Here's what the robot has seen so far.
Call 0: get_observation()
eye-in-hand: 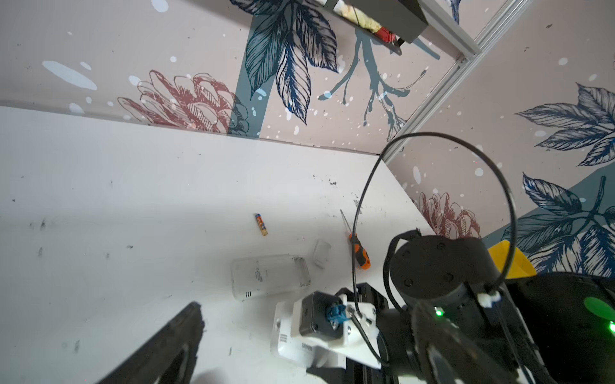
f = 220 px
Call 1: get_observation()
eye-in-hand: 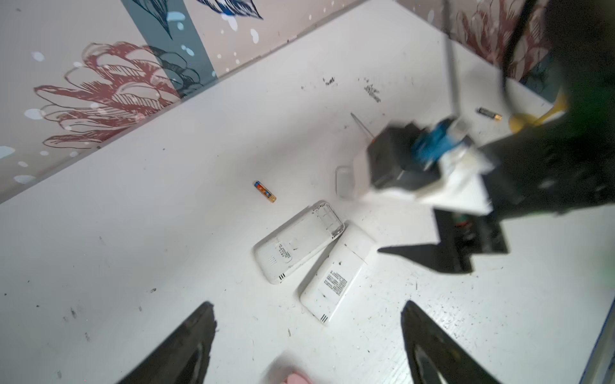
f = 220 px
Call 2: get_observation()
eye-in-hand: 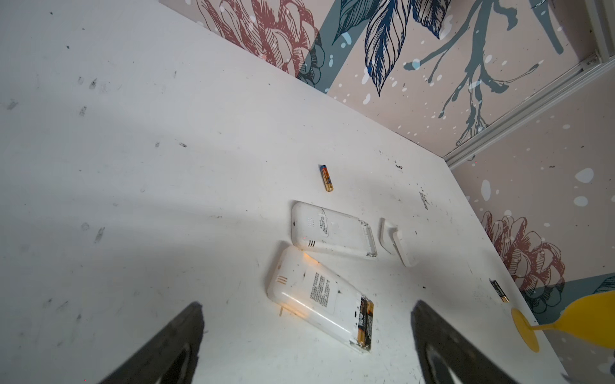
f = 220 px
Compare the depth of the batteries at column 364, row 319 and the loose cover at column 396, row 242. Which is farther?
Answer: The loose cover
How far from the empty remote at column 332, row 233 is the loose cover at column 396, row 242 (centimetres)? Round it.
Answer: 14 cm
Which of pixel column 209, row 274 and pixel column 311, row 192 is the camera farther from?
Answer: Pixel column 311, row 192
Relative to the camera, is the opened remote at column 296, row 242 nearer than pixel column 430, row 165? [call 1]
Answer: No
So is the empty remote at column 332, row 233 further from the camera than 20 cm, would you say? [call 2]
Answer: Yes
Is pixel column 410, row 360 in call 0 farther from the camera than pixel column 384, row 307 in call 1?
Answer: No
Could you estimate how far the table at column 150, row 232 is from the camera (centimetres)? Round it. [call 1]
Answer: 32 cm
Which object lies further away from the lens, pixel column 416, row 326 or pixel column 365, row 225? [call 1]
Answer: Pixel column 365, row 225
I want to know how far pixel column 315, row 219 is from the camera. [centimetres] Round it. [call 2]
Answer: 27 cm
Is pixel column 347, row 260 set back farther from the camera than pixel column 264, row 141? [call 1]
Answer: No
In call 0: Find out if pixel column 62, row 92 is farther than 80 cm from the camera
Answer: No
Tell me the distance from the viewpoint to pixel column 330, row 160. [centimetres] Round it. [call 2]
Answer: 38 cm
